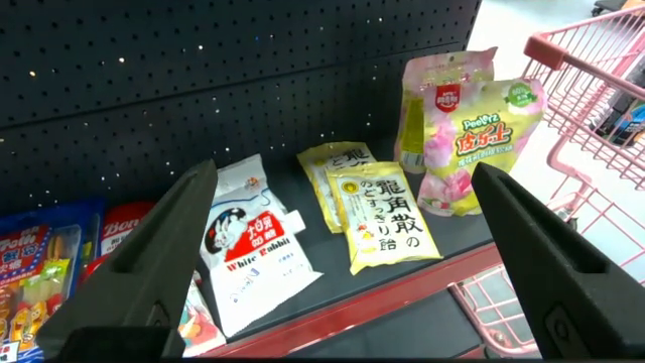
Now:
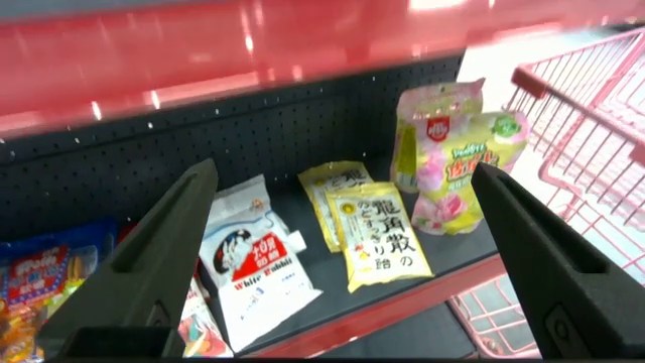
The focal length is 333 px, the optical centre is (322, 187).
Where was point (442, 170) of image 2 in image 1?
[452, 144]
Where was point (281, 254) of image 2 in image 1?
[278, 234]
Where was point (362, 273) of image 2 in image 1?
[365, 254]
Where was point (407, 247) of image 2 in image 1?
[414, 227]
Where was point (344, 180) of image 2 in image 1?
[345, 160]
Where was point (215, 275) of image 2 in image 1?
[206, 255]
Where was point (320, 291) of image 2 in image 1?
[321, 273]
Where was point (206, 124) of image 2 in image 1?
[197, 94]
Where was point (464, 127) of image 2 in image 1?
[475, 96]
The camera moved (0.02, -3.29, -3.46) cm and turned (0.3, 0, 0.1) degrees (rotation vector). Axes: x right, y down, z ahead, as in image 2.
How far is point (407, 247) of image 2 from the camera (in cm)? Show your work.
Match in image 1: (414, 227)
Lens distortion: small
Corrected for the turn = (414, 227) rotated by (-0.3, 0, -0.1) degrees = (414, 229)
Disparity in y = 229 - 247 = -18 px
Pixels from centre = 229 - 187 = 42 px
Depth = (focal length · move down - pixels from centre · move ahead) / disparity = (333 · (-3.29) - 42 · (-3.46)) / (-18) = (-1095.57 - (-145.32)) / (-18) = -950.25 / (-18) = 52.8 cm
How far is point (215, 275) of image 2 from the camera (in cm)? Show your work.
Match in image 1: (206, 255)
Lens distortion: small
Corrected for the turn = (206, 255) rotated by (-0.3, 0, -0.1) degrees = (206, 257)
Disparity in y = 257 - 275 = -18 px
Pixels from centre = 257 - 187 = 70 px
Depth = (focal length · move down - pixels from centre · move ahead) / disparity = (333 · (-3.29) - 70 · (-3.46)) / (-18) = (-1095.57 - (-242.2)) / (-18) = -853.37 / (-18) = 47.4 cm
